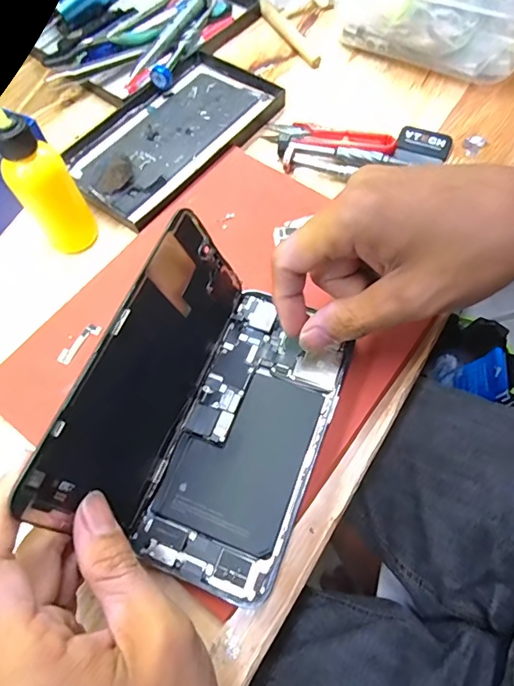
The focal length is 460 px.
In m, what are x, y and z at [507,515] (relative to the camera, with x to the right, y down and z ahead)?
(0.209, 0.144, 0.385)

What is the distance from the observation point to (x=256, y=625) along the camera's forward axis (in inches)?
8.78

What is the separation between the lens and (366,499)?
45.8 centimetres

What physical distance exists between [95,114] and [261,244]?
19.8cm

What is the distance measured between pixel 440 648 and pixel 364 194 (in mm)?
392

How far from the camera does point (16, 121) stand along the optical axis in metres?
0.251

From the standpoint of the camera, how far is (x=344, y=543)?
2.013 ft

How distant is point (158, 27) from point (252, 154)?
15.9 cm

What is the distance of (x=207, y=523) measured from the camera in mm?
230

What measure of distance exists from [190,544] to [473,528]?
0.930 ft

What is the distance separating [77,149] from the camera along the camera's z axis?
1.184 feet

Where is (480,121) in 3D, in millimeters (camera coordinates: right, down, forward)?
(174, -173, 359)

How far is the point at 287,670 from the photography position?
37.8cm

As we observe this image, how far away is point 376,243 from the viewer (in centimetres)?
19.9

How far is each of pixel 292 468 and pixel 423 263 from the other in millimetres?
122

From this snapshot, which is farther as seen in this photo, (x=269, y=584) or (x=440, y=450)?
(x=440, y=450)

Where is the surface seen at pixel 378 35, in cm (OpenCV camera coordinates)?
(10.0, -25.2, 37.9)

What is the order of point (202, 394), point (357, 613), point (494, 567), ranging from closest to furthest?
point (202, 394), point (494, 567), point (357, 613)

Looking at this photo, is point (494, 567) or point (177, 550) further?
point (494, 567)

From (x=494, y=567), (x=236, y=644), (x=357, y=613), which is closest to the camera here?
(x=236, y=644)

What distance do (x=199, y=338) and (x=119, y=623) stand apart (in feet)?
0.468

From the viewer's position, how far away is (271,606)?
226 millimetres
